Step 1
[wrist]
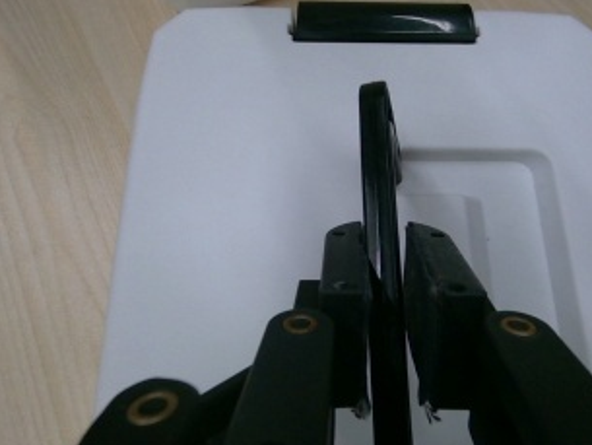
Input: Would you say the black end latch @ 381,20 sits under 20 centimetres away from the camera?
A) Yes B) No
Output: A)
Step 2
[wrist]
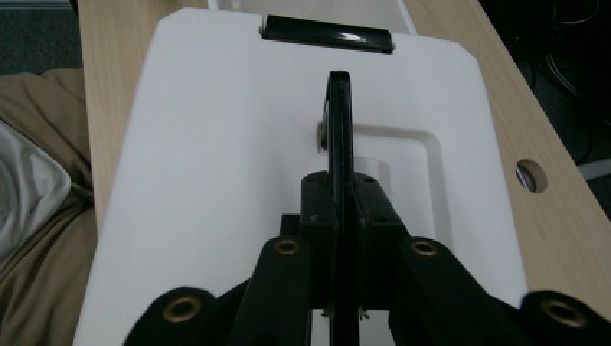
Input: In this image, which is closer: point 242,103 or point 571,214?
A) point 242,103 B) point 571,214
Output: A)
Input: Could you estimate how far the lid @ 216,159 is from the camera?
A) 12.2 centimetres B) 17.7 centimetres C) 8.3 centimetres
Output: A)
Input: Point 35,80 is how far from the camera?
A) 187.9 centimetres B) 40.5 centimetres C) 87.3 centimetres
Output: B)
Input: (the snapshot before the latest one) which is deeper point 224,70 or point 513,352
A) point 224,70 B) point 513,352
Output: A)
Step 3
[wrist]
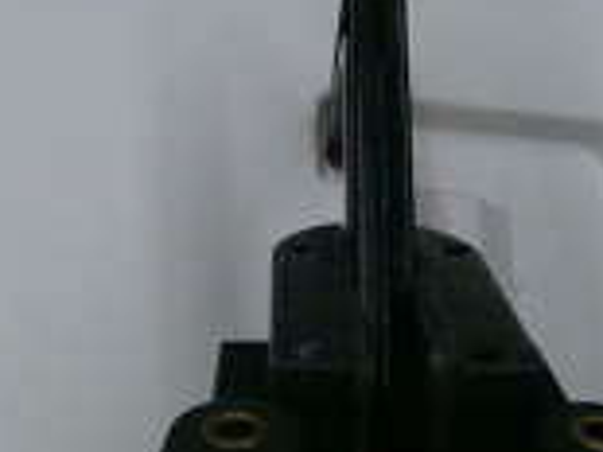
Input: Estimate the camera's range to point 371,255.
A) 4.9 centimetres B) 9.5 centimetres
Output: B)
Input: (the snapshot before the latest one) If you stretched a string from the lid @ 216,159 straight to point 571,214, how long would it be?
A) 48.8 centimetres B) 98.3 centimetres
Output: A)
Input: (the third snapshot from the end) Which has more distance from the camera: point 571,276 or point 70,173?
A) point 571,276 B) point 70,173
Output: B)
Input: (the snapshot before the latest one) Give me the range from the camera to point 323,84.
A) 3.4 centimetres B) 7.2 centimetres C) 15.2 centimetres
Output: C)
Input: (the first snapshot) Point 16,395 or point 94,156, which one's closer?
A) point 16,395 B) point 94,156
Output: A)
